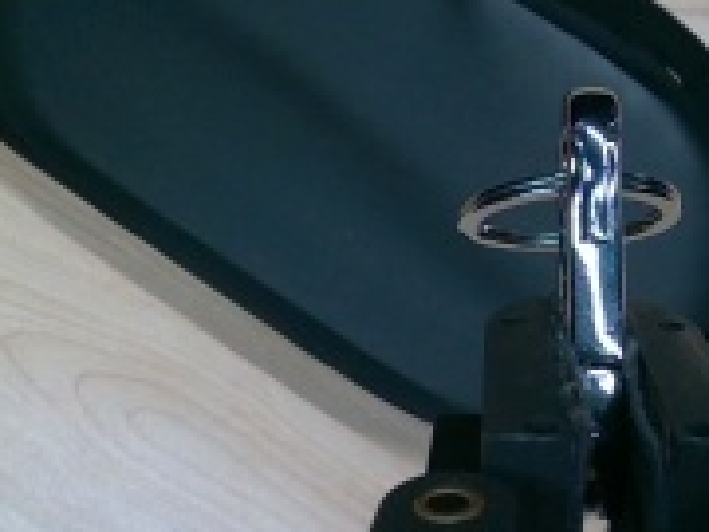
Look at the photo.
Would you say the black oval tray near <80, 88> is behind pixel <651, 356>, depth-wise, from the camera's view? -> yes
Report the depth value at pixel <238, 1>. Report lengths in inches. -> 12.9
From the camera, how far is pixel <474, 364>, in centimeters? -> 28.0
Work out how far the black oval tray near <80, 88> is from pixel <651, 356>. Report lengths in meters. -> 0.280
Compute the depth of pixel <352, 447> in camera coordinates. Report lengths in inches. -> 11.1
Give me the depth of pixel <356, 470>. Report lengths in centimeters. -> 28.0
